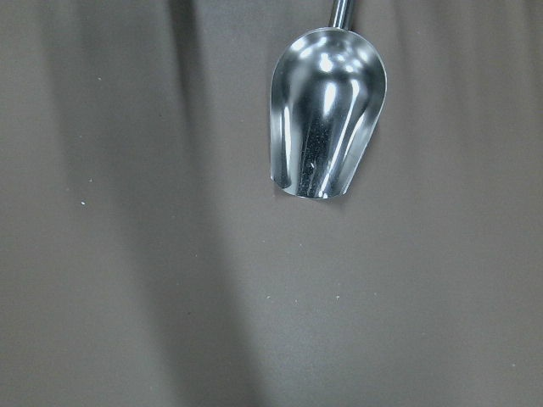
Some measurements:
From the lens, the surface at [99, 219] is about 38 cm away.
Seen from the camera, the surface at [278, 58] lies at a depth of 36 cm.
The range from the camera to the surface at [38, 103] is 37 cm.
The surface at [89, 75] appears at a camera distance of 36 cm.
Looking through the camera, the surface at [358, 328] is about 38 cm away.
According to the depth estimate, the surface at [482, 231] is 38 cm from the camera.
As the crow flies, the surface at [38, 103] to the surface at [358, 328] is 37 cm.
